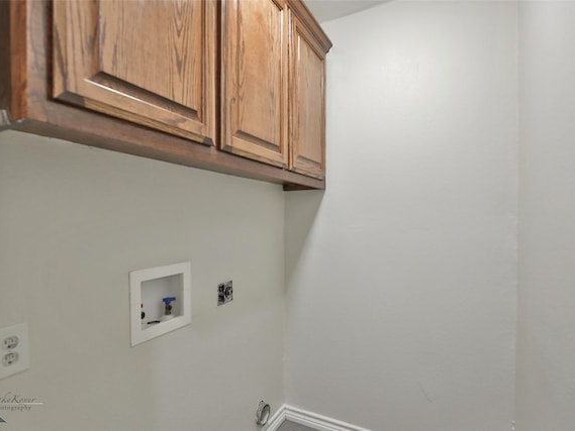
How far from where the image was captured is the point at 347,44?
175 cm

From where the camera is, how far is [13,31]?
0.50m

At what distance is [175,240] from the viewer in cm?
115

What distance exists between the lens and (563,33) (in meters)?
0.89

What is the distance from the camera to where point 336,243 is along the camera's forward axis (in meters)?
1.79

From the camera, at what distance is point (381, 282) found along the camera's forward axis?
1.68m

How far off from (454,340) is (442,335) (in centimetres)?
6

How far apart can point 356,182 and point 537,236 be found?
0.85m

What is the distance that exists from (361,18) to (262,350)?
1.97m

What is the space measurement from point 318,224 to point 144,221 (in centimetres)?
107

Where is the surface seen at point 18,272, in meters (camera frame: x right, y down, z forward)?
(-0.64, 0.14, 0.70)

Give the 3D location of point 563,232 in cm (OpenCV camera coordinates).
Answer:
(80, 5, 89)

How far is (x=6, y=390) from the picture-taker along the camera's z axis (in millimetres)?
683

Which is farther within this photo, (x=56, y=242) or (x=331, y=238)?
(x=331, y=238)

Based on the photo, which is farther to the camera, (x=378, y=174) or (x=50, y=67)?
(x=378, y=174)

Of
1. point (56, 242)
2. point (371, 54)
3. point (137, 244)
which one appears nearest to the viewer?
point (56, 242)

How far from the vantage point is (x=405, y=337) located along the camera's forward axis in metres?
1.62

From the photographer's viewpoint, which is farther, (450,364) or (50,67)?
(450,364)

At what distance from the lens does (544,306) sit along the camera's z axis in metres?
1.05

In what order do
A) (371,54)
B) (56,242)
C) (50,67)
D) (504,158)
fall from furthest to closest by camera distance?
(371,54)
(504,158)
(56,242)
(50,67)

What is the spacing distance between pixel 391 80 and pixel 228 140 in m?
1.13

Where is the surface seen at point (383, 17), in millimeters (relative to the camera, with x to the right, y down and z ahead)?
(527, -1088, 1657)

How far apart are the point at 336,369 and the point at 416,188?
1158 mm
